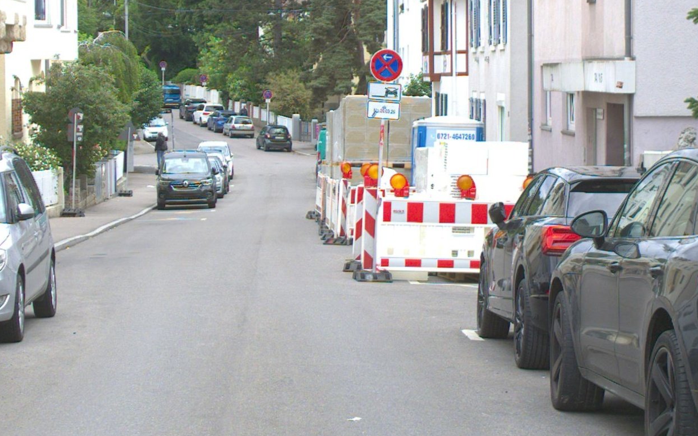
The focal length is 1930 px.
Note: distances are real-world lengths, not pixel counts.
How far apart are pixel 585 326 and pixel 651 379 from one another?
69.1 inches

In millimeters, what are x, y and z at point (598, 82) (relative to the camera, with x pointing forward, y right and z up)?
(33535, 4322, 2336)

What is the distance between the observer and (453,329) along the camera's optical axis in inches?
705

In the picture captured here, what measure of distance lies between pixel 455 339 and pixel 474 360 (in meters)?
1.74

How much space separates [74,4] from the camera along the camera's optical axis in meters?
61.3

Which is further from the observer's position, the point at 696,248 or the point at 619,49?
the point at 619,49

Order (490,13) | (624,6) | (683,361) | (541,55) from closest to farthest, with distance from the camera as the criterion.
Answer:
(683,361) → (624,6) → (541,55) → (490,13)

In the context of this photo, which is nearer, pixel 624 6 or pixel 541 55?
pixel 624 6

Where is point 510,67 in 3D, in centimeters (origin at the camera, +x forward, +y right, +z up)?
(5016, 417, 386)

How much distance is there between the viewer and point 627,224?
10.9 metres

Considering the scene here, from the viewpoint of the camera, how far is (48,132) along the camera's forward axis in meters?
59.8

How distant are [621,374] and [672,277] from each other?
42.2 inches

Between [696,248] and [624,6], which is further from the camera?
[624,6]

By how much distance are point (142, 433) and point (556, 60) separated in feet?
105

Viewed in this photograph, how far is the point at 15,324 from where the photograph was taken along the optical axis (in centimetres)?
1546

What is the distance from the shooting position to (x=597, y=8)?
35.9m

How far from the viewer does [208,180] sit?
5938cm

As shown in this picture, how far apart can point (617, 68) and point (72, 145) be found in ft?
87.8

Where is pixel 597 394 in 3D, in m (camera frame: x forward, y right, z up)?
(11.45, 1.46, -1.03)

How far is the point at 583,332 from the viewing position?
1154cm

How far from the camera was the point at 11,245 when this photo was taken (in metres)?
15.6

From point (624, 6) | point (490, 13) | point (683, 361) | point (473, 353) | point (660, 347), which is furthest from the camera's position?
point (490, 13)

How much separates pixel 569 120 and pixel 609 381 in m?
29.0
